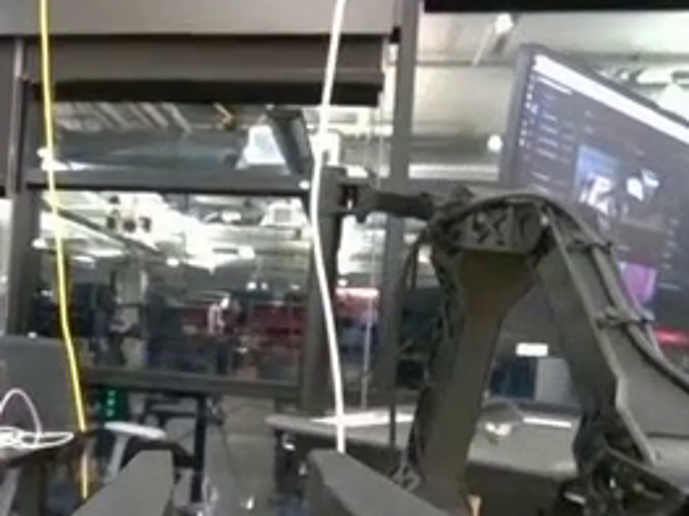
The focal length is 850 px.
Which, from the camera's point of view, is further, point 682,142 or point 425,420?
point 682,142

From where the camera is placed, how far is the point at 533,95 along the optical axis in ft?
3.51

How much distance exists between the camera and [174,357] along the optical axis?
337.1 centimetres

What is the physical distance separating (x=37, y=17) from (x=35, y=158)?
0.53 metres

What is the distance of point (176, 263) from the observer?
3.40 meters

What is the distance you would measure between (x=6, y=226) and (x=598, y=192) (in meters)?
2.59

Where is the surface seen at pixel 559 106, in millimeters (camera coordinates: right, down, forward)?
(245, -177, 1107)

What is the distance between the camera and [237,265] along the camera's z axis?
3.42 meters

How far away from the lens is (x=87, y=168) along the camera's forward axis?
11.084 feet

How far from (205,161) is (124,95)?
16.28 inches

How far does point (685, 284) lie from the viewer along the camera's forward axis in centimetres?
141.4

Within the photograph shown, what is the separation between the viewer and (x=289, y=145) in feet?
11.23

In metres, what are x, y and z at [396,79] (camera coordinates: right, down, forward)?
(0.167, -0.640, 3.259)

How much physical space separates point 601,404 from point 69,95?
3046 millimetres

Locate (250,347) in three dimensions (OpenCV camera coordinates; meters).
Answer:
(-0.383, 0.356, 3.394)

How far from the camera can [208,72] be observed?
10.310 ft

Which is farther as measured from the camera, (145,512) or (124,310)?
(124,310)

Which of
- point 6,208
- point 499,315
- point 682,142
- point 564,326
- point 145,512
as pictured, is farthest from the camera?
point 6,208

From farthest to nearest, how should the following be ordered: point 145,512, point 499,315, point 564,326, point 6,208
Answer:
point 6,208 > point 499,315 > point 564,326 > point 145,512

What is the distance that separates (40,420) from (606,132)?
1.68 m

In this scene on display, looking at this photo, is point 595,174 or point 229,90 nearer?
point 595,174

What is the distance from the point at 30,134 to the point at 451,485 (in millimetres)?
2890

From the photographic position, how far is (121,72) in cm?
312.6
